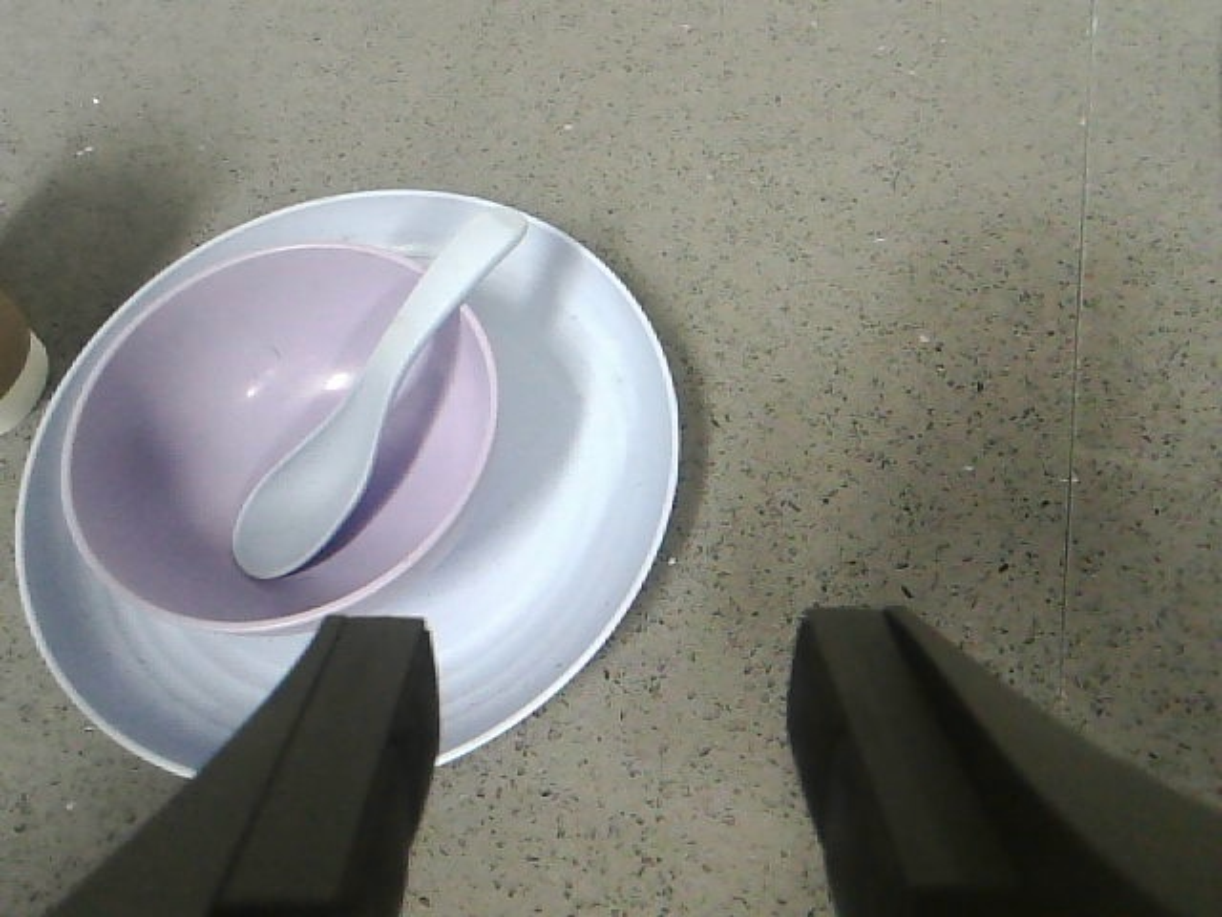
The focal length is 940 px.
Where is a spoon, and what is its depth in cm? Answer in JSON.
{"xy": [312, 488], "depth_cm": 32.5}
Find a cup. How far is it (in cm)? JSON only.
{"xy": [23, 354], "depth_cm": 37.1}
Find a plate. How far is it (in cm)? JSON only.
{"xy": [541, 574], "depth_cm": 32.1}
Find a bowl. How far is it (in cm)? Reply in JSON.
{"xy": [231, 367], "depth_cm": 34.2}
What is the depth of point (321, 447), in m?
0.33
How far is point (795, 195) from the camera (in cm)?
40.4
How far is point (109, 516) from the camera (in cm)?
29.3
